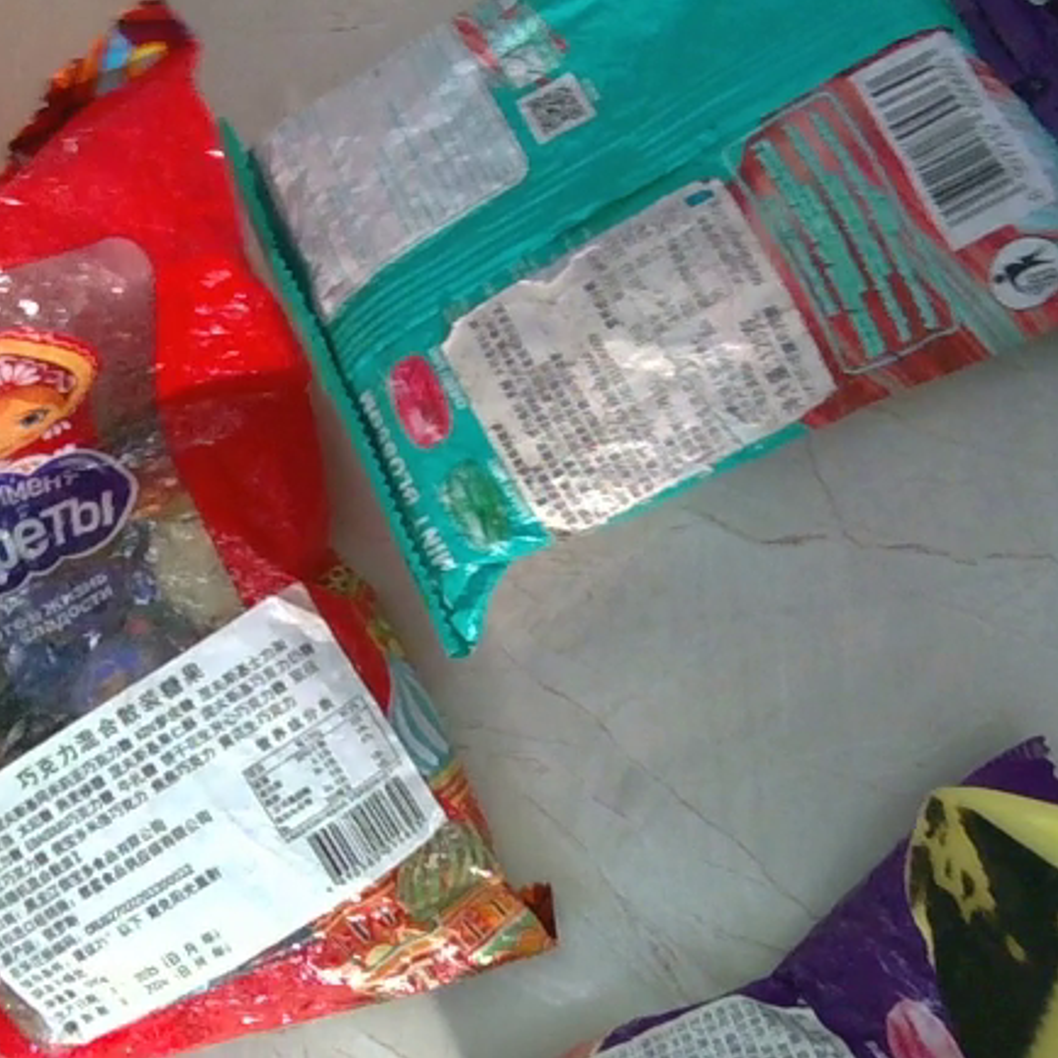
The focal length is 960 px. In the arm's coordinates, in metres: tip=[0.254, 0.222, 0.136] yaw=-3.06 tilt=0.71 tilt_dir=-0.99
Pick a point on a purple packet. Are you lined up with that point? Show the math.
Purple packet: at (854, 995)
Going straight down, the gripper lands at: (651, 724)
Gap right in the picture ≈ 0.037 m
Gap up in the picture ≈ -0.045 m
Picture right, in the arm's axes = (cos(yaw), sin(yaw)) = (cos(-3.06), sin(-3.06)) = (-0.997, -0.082)
Picture up, in the arm's axes = (-sin(yaw), cos(yaw)) = (0.082, -0.997)
Move = gap right · picture right + gap up · picture up = 0.037 · (-0.997, -0.082) + (-0.045) · (0.082, -0.997) = (-0.041, 0.042) m
New position = tip + move = (0.254, 0.222) + (-0.041, 0.042) = (0.213, 0.264) m
Distance to move = √((-0.041)² + 0.042²) = 0.059 m
Lined up (within 0.02 m)? 0.059 ≥ 0.02, so no
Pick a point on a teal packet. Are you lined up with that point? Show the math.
Teal packet: at (703, 196)
Going straight down, the gripper lands at: (651, 724)
Gap right in the picture ≈ 0.021 m
Gap up in the picture ≈ 0.097 m
Picture right, in the arm's axes = (cos(yaw), sin(yaw)) = (cos(-3.06), sin(-3.06)) = (-0.997, -0.082)
Picture up, in the arm's axes = (-sin(yaw), cos(yaw)) = (0.082, -0.997)
Move = gap right · picture right + gap up · picture up = 0.021 · (-0.997, -0.082) + 0.097 · (0.082, -0.997) = (-0.013, -0.098) m
New position = tip + move = (0.254, 0.222) + (-0.013, -0.098) = (0.241, 0.124) m
Distance to move = √((-0.013)² + (-0.098)²) = 0.099 m
Lined up (within 0.02 m)? 0.099 ≥ 0.02, so no
